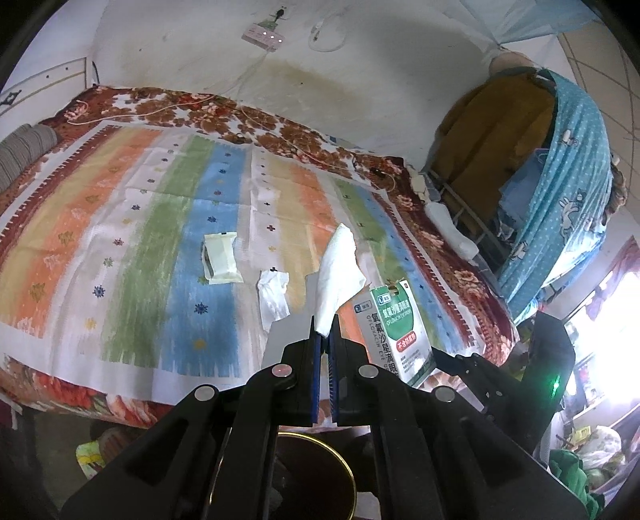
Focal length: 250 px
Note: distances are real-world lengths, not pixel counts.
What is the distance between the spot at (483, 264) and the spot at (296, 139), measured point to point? 106.8 cm
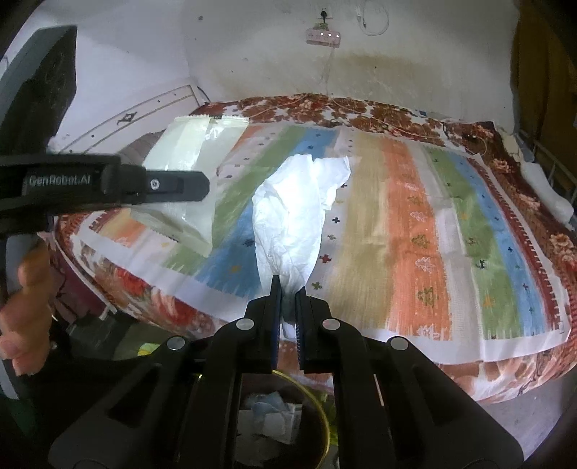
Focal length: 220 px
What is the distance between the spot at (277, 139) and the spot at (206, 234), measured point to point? 76.4 cm
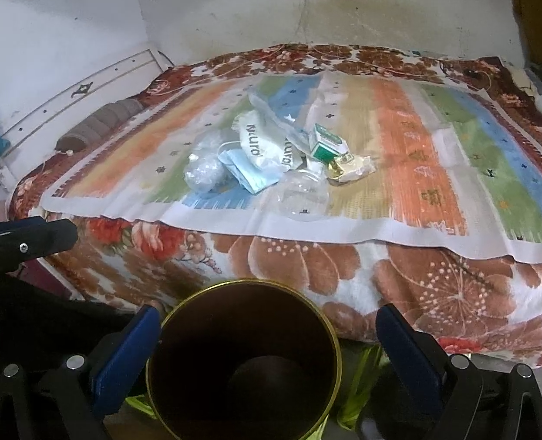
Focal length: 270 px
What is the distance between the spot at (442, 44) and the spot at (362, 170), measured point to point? 116.8 cm
